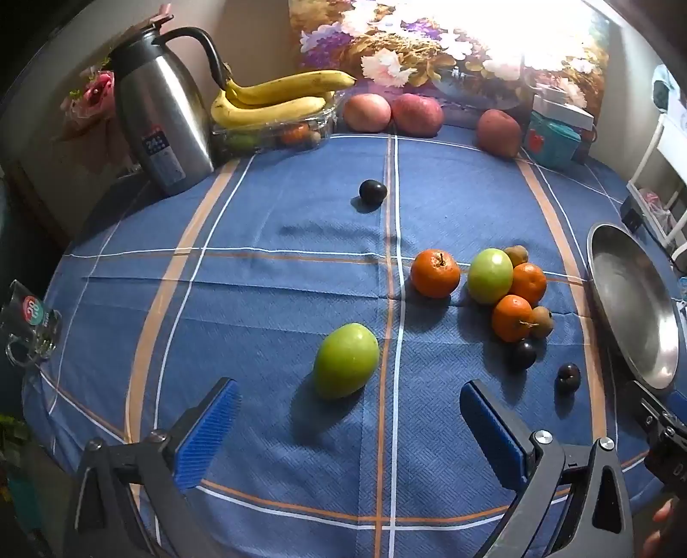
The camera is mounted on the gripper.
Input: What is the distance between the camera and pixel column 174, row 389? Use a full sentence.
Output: The picture puts pixel column 174, row 389 at a depth of 18.1 cm.
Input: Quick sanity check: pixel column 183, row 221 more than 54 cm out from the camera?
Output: No.
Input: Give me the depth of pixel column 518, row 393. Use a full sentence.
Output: Seen from the camera, pixel column 518, row 393 lies at a depth of 16.7 cm.
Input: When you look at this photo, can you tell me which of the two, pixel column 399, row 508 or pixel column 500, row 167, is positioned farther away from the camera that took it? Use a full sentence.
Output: Of pixel column 399, row 508 and pixel column 500, row 167, the one farther from the camera is pixel column 500, row 167.
